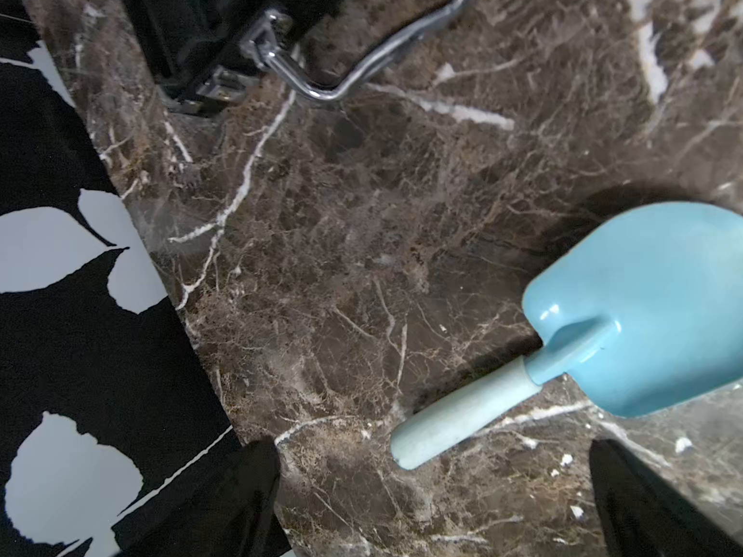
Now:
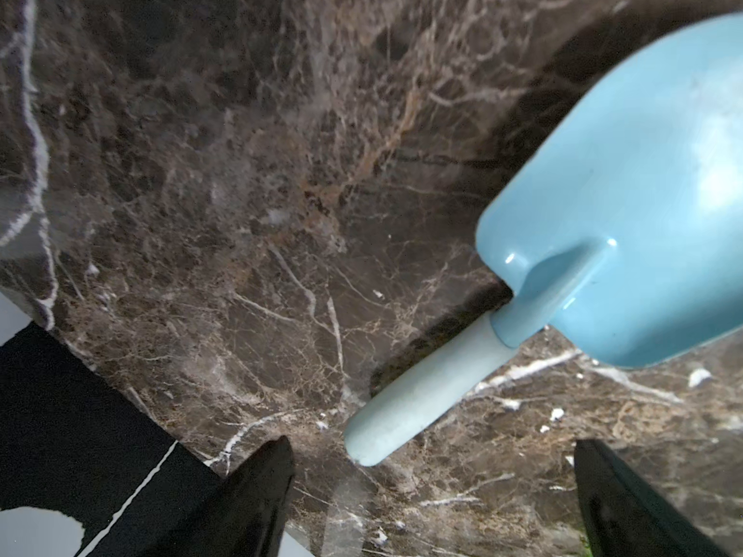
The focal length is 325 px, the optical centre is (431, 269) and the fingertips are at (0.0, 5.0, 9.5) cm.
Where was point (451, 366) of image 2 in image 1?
[489, 391]
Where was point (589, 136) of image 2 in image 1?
[606, 247]
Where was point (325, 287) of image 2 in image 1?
[404, 315]
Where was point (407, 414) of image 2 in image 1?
[448, 424]
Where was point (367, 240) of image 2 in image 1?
[445, 287]
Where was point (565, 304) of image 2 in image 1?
[581, 359]
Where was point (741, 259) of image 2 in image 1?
[703, 347]
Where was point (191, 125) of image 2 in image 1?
[350, 193]
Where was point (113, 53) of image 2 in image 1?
[319, 146]
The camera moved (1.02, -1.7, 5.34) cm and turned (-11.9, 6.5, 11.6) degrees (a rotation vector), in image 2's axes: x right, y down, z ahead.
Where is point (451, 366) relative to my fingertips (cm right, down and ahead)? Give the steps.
Match in image 1: (489, 391)
Lens distortion: small
Without the rotation = (489, 391) rotated by (11.9, -6.5, -11.6) degrees = (465, 308)
Parallax in y = 308 - 366 = -58 px
Pixels from centre = 308 - 269 = 39 px
Depth = (focal length * move down - pixels from centre * move ahead) / parallax = (325 * (-1.7) - 39 * 5.34) / (-58) = (-552.5 - 208.26) / (-58) = -760.76 / (-58) = 13.1 cm
Right of the camera ≈ 0.8 cm
Down from the camera ≈ 3.7 cm
From the fingertips = (right, down, depth) - fingertips = (0.8, 3.7, 13.1) - (0.0, 5.0, 9.5) = (0.8, -1.3, 3.6) cm
Between the fingers? no
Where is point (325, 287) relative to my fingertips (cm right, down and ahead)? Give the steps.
Match in image 1: (404, 315)
Lens distortion: small
Without the rotation = (404, 315) rotated by (11.9, -6.5, -11.6) degrees = (370, 256)
Parallax in x = 370 - 325 = 45 px
Pixels from centre = 370 - 431 = -61 px
Depth = (focal length * move right - pixels from centre * move ahead) / parallax = (325 * 1.02 - (-61) * 5.34) / 45 = (331.5 - (-325.74)) / 45 = 657.24 / 45 = 14.6 cm
Right of the camera = (x - centre x) * depth / focal length = (325 - 431) * 14.6 / 325 = -4.8 cm
Down from the camera = (y - centre y) * depth / focal length = (287 - 269) * 14.6 / 325 = 0.8 cm
From the fingertips = (right, down, depth) - fingertips = (-4.8, 0.8, 14.6) - (0.0, 5.0, 9.5) = (-4.8, -4.2, 5.1) cm
Between the fingers? no
